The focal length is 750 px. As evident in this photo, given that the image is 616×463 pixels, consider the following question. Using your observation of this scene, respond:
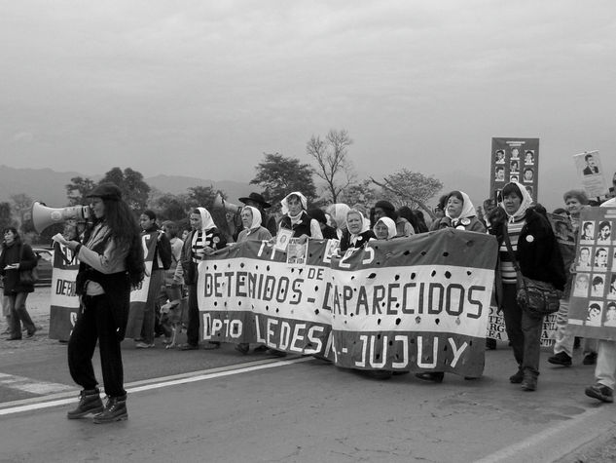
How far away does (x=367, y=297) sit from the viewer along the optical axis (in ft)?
25.8

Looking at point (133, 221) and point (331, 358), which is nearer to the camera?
point (133, 221)

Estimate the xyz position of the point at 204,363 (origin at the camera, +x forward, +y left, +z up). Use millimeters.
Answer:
(8844, 1213, -1545)

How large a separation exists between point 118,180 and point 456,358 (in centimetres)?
6103

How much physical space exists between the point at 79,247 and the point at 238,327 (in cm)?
401

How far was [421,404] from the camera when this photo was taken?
255 inches

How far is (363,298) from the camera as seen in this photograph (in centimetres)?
790

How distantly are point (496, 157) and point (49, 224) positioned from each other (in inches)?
383

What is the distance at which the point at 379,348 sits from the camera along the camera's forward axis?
758 centimetres

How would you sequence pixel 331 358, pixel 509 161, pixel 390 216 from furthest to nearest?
1. pixel 509 161
2. pixel 390 216
3. pixel 331 358

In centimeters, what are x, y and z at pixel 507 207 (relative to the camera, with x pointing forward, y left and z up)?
(719, -191, 23)

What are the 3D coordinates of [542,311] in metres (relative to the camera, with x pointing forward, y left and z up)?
(6.82, -2.13, -0.72)

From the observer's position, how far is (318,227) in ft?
33.5

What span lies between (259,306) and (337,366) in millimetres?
1590

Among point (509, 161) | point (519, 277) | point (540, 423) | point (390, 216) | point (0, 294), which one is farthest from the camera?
point (0, 294)

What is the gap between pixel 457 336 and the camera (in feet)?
23.9

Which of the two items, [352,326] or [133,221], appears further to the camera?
[352,326]

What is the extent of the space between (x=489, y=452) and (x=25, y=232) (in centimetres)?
1819

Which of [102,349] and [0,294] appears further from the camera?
[0,294]

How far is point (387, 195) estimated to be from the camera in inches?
1868

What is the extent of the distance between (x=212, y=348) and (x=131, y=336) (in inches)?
48.2

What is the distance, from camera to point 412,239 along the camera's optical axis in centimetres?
766

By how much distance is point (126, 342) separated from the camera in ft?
35.9
